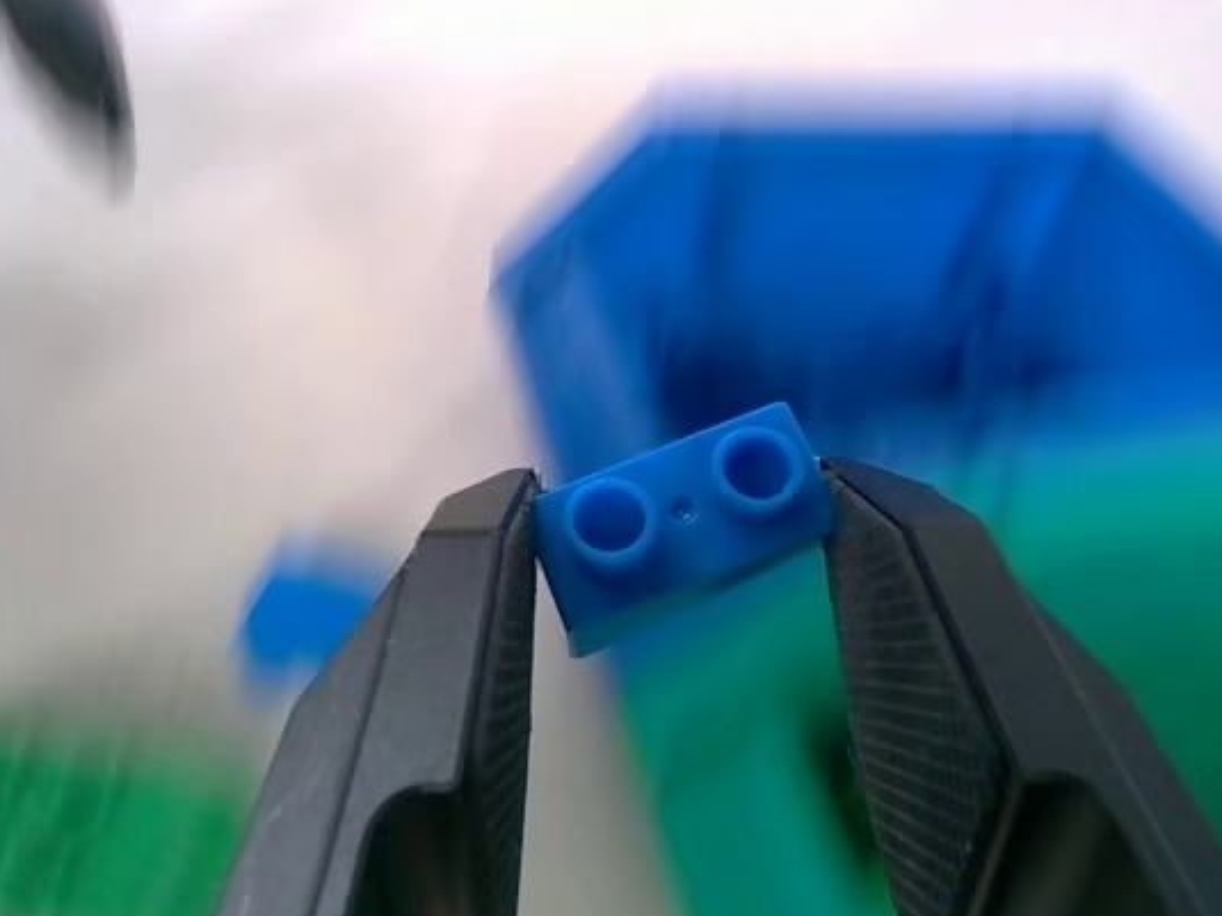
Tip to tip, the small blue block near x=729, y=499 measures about 3 cm.
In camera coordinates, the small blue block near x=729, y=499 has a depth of 9 cm.
